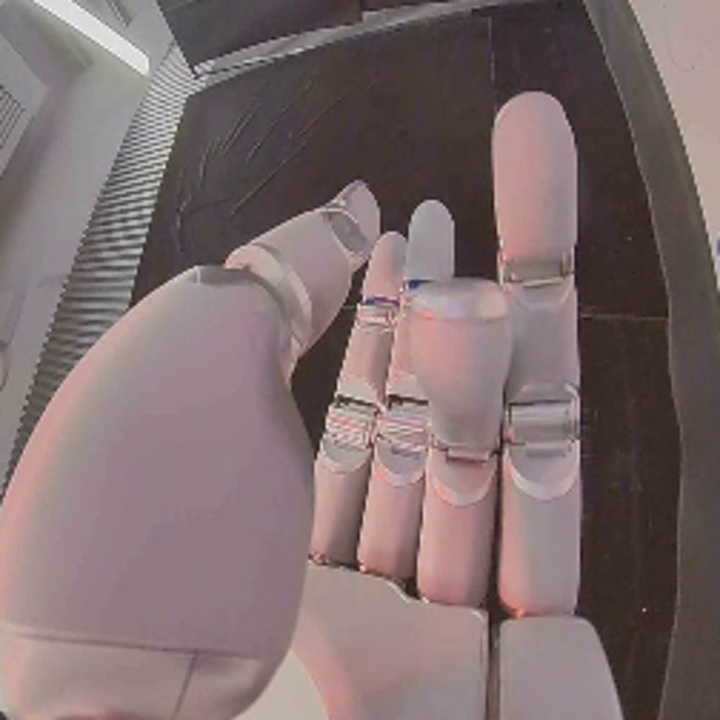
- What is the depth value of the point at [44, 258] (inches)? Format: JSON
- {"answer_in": 48.3}
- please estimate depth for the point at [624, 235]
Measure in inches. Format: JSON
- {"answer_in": 27.9}
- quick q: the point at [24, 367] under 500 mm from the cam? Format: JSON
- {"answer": false}
